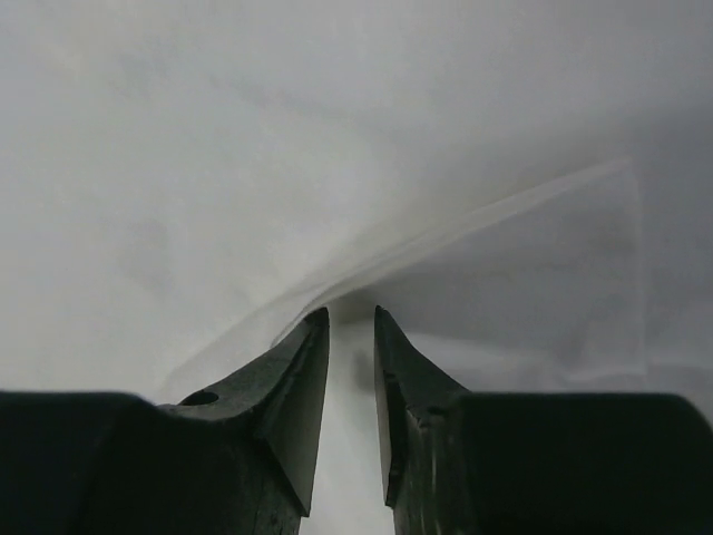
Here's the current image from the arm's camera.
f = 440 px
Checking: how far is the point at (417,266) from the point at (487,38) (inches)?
roughly 2.7 in
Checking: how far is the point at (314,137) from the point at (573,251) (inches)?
roughly 3.4 in
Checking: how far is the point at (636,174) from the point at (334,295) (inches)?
roughly 3.9 in
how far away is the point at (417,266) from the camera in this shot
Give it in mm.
Maybe 143 mm.
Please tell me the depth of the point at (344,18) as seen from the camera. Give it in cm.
Looks like 12.3 cm.
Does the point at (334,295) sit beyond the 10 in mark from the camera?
No
